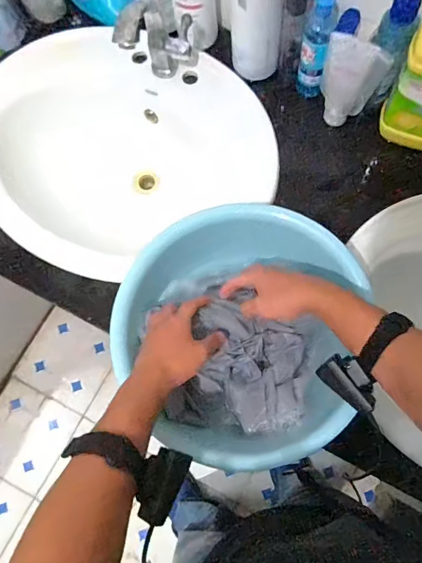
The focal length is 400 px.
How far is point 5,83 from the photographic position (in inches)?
30.26

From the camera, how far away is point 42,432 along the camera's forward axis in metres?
1.376

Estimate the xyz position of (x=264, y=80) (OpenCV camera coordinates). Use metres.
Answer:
(0.099, -0.353, 0.761)

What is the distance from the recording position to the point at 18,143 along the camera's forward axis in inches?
30.70

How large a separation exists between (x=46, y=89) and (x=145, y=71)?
0.177m

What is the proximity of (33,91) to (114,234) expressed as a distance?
27.9 cm

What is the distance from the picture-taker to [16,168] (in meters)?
0.788

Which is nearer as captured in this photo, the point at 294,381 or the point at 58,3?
the point at 294,381

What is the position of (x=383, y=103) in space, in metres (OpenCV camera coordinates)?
(0.292, -0.294, 0.691)

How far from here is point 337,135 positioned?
0.779 meters

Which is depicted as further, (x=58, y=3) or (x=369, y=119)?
(x=58, y=3)

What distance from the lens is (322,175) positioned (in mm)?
826

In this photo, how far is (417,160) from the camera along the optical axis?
28.22 inches

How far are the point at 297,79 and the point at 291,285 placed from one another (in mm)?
427

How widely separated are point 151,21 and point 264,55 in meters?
0.186

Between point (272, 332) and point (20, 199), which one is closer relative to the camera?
point (272, 332)

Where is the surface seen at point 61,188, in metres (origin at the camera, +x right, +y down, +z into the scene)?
(-0.287, -0.175, 0.836)

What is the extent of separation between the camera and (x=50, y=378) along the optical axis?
1.411 metres

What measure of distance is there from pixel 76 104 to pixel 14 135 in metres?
0.124

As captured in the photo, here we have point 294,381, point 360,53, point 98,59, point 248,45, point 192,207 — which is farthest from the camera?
point 192,207

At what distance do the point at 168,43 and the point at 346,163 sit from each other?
377 mm

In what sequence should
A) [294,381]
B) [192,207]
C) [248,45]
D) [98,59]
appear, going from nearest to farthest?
[294,381]
[248,45]
[98,59]
[192,207]

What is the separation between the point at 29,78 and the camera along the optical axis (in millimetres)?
770
